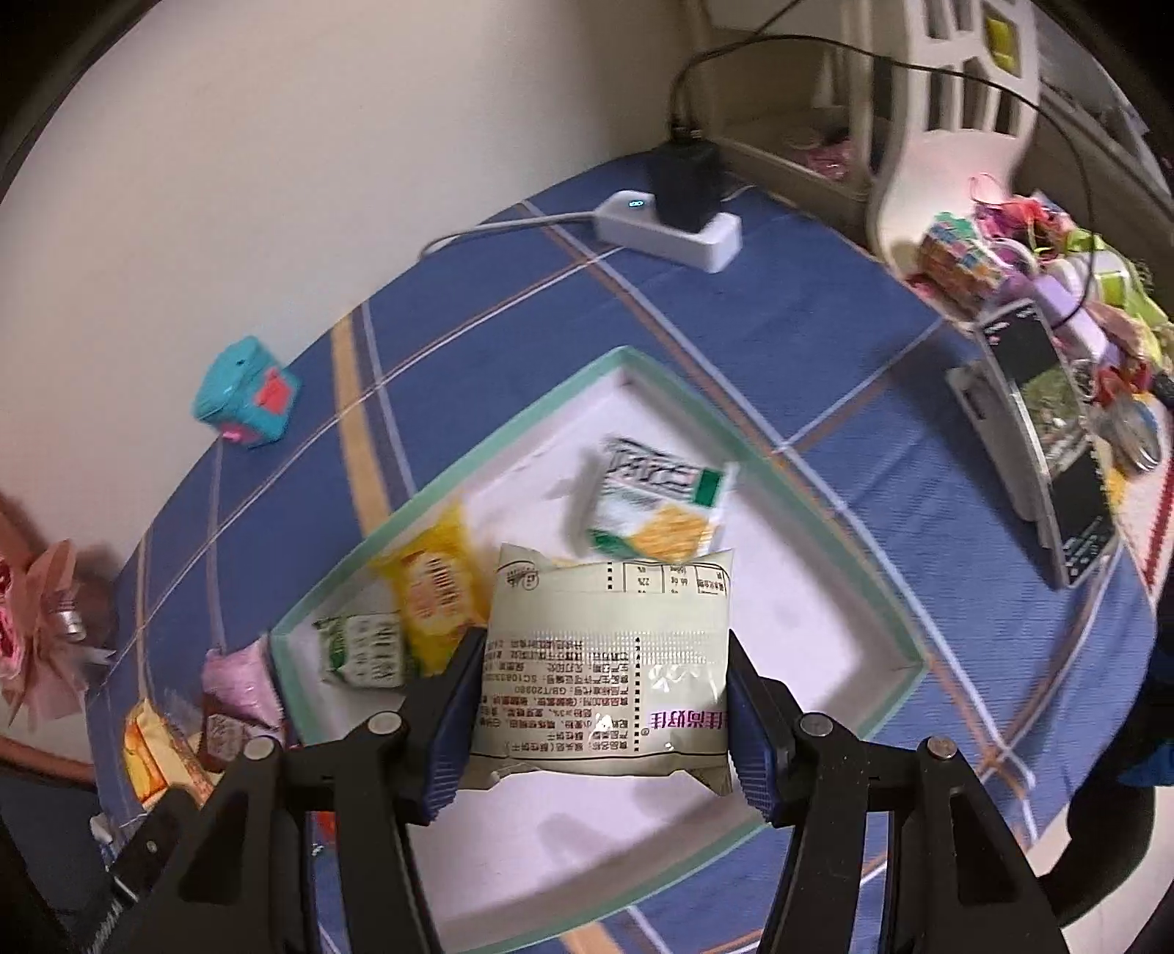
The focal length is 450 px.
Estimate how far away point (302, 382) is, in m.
0.362
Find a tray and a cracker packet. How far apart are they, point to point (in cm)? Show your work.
Tray: pixel (808, 541), depth ~ 19.1 cm
Cracker packet: pixel (662, 506), depth ~ 19.6 cm
Difference across the image ~ 7.0 cm
Depth difference = 19.6 - 19.1 = 0.5 cm
Straight-line distance = sqrt(difference across the image**2 + depth difference**2) = sqrt(7.0**2 + 0.5**2) = 7.0 cm
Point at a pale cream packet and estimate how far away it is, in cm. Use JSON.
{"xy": [604, 660], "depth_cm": 9.0}
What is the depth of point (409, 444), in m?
0.286
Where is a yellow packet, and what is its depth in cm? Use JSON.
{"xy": [433, 595], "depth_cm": 18.5}
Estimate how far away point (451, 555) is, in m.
0.194
